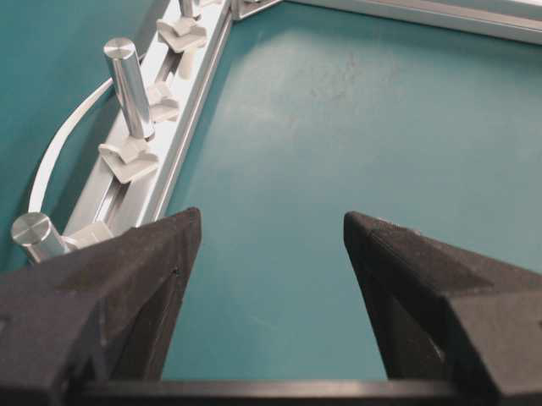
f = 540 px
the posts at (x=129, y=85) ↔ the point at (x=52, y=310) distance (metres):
0.14
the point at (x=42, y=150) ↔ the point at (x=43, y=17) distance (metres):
0.10
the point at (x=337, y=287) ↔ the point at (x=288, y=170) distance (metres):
0.07
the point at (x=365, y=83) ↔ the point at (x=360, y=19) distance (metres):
0.05
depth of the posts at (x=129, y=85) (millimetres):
213
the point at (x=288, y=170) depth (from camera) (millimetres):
274
